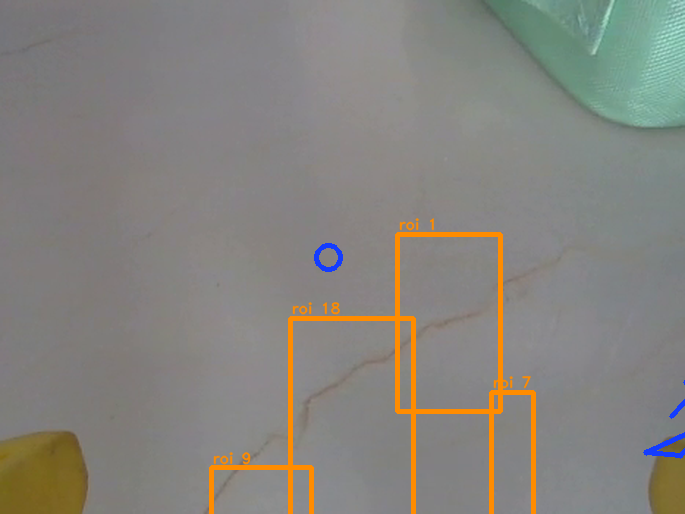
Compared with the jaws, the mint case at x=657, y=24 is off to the right.
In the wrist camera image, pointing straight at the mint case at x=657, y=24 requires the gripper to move up.
